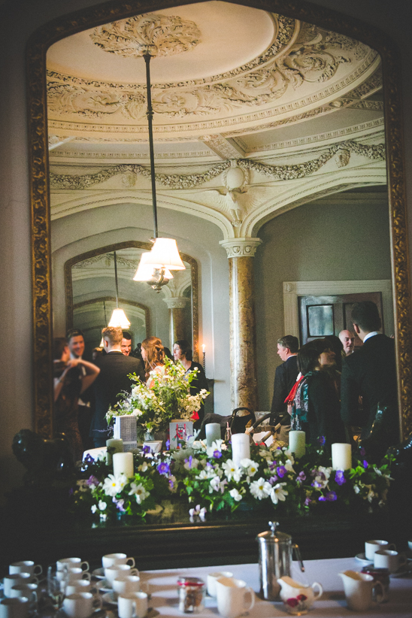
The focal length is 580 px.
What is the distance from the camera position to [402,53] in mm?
2923

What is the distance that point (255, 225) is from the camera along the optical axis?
3706mm

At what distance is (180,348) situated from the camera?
3.37 metres

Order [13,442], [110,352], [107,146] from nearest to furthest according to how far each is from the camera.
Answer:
1. [13,442]
2. [110,352]
3. [107,146]

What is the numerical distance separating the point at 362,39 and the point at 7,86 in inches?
68.7

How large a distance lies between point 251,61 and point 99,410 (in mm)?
2523

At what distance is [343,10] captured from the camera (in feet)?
9.28

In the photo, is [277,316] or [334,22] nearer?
[334,22]

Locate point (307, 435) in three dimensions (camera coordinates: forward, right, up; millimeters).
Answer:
(3158, 551, -690)

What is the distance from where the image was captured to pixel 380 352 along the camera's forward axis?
3.01 metres

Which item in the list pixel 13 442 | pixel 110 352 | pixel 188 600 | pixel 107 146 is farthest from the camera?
pixel 107 146

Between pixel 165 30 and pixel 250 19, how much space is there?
1.64ft

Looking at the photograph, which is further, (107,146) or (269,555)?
(107,146)

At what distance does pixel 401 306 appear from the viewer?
9.41ft

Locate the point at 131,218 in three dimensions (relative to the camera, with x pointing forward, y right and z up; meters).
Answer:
(3.29, -0.43, 0.52)

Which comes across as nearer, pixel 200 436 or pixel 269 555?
pixel 269 555

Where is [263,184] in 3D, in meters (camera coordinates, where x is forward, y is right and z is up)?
(3.81, 0.38, 0.82)

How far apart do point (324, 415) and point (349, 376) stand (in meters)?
0.26

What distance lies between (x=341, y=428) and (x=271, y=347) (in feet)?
2.31

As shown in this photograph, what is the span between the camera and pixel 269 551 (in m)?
1.94

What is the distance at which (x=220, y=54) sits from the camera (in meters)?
3.74

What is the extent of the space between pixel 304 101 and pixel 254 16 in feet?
3.20

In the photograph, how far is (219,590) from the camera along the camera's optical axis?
5.97 feet
